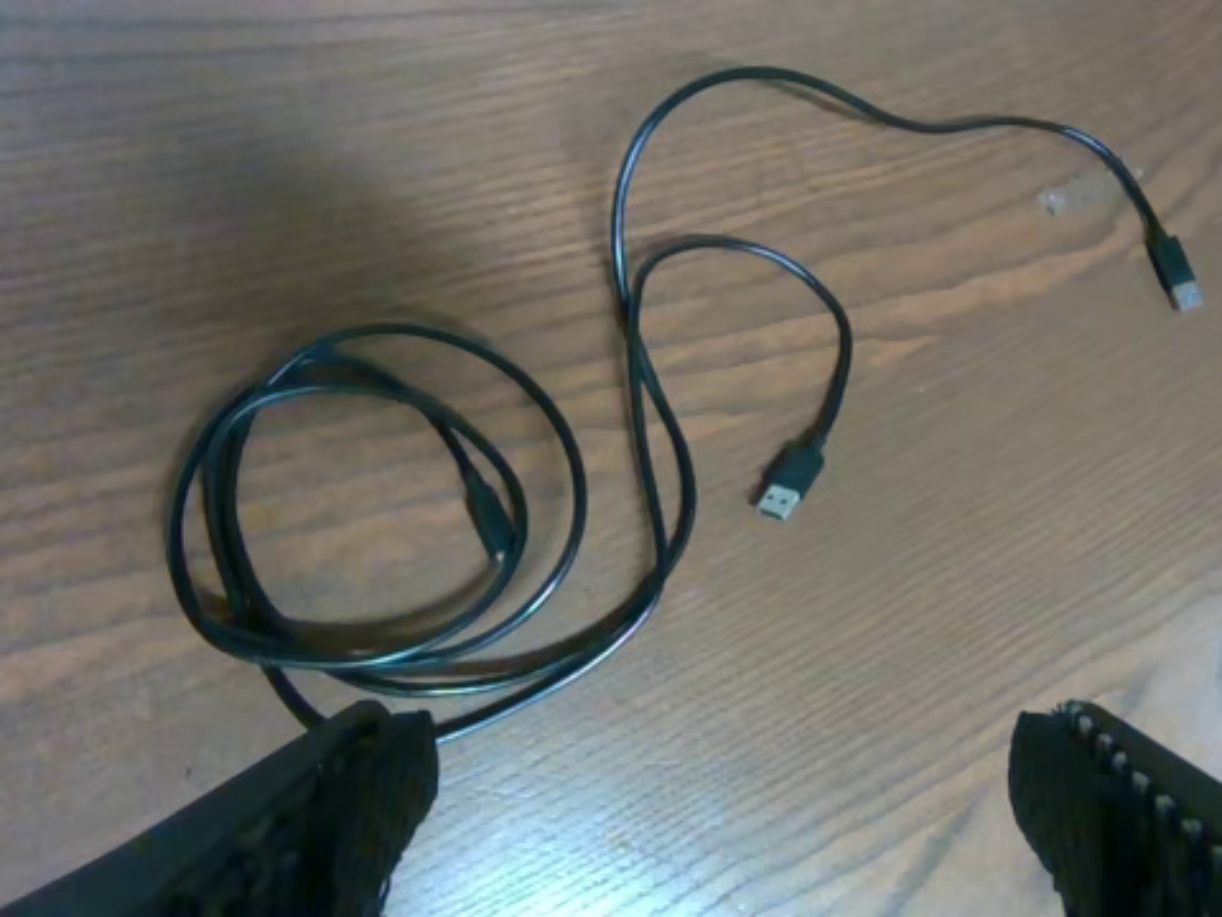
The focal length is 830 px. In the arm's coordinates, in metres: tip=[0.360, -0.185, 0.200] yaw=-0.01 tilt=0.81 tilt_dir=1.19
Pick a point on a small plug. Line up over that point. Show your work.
Small plug: pixel (787, 480)
Spot straight below the gripper: (507, 714)
Gap right in the picture: about 0.098 m
Gap up in the picture: about 0.089 m
Picture right, in the arm's axes = (cos(yaw), sin(yaw)) = (cos(-0.01), sin(-0.01)) = (1.000, -0.010)
Picture up, in the arm's axes = (-sin(yaw), cos(yaw)) = (0.010, 1.000)
Move = gap right * picture right + gap up * picture up = 0.098 * (1.000, -0.010) + 0.089 * (0.010, 1.000) = (0.099, 0.088) m
Goal = tip + move = (0.360, -0.185) + (0.099, 0.088) = (0.459, -0.097) m
Distance to move = sqrt(0.099^2 + 0.088^2) = 0.132 m
Lined up already (within 0.02 m)? 0.132 >= 0.02, so no
